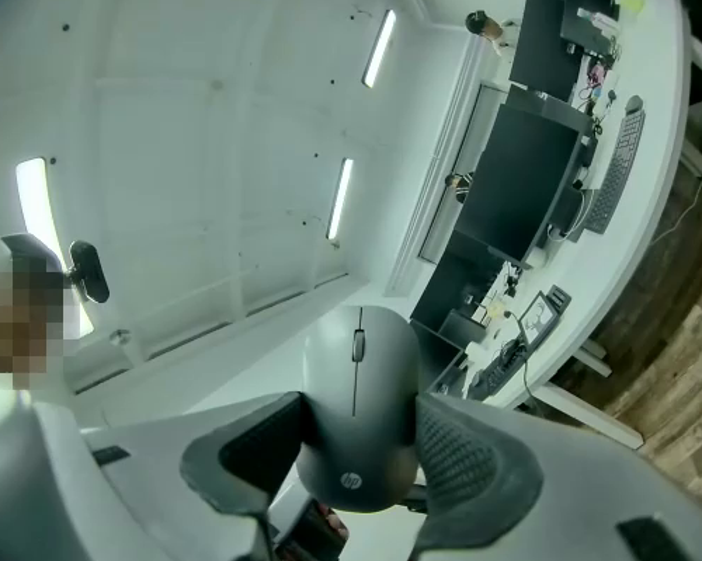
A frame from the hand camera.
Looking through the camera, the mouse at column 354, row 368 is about 9.9 centimetres away.
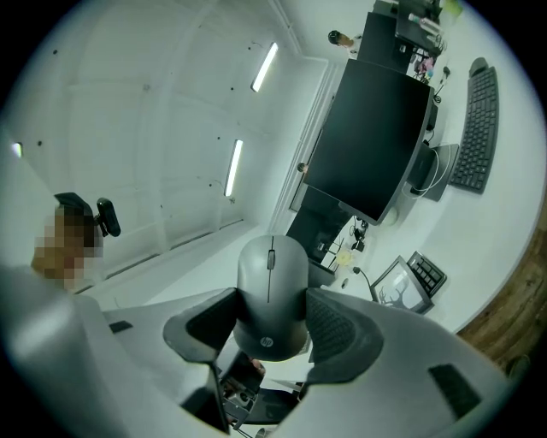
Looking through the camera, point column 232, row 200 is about 304.9 centimetres away.
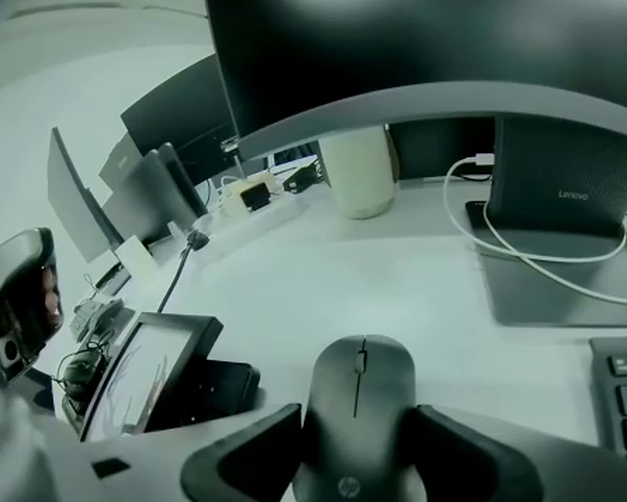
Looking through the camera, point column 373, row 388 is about 7.5 centimetres away.
